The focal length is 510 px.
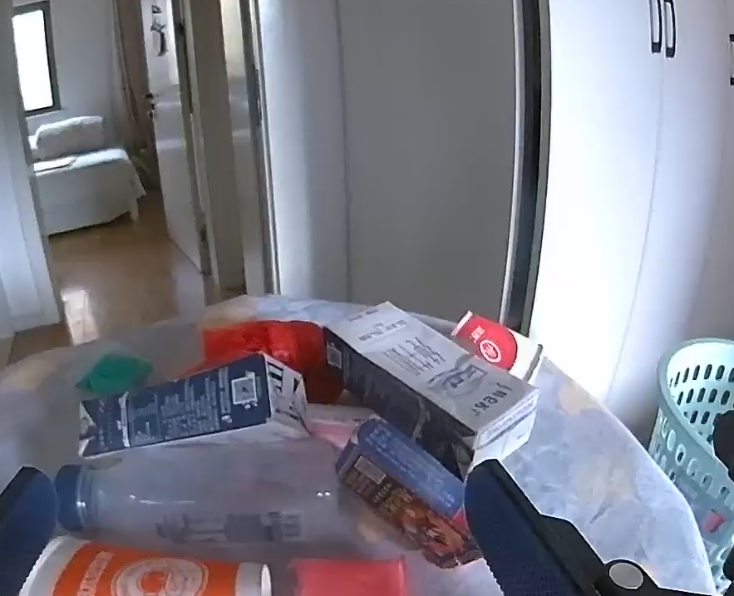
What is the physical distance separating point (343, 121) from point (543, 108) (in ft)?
1.959

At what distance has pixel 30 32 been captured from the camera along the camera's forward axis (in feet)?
12.100

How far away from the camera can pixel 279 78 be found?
1.025 m

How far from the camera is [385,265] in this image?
1.128 meters

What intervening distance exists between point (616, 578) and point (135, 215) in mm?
3883

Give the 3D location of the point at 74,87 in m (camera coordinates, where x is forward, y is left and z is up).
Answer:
(4.086, 2.726, 2.125)

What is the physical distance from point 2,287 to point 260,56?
5.704 ft

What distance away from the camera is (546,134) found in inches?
25.56

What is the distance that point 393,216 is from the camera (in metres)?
1.050

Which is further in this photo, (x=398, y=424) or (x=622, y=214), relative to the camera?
(x=622, y=214)

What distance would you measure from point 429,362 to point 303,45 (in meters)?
0.954

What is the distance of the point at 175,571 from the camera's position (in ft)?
0.645

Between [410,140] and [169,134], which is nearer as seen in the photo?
[410,140]

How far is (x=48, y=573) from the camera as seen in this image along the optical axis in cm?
18.5

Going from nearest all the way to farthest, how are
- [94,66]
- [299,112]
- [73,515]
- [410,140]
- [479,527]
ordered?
1. [479,527]
2. [73,515]
3. [410,140]
4. [299,112]
5. [94,66]

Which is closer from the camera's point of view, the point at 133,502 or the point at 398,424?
the point at 133,502

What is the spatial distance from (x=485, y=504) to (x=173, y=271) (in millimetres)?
2754

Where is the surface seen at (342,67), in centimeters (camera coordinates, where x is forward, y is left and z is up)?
(108.3, 3.8, 52.2)

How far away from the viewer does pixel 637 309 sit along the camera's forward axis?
96.5cm

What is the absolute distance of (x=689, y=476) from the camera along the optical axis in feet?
1.234

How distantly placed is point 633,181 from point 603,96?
0.593ft

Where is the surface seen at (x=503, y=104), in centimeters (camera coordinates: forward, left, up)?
(68.7, -20.6, 27.6)

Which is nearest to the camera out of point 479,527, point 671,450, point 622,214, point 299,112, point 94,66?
point 479,527
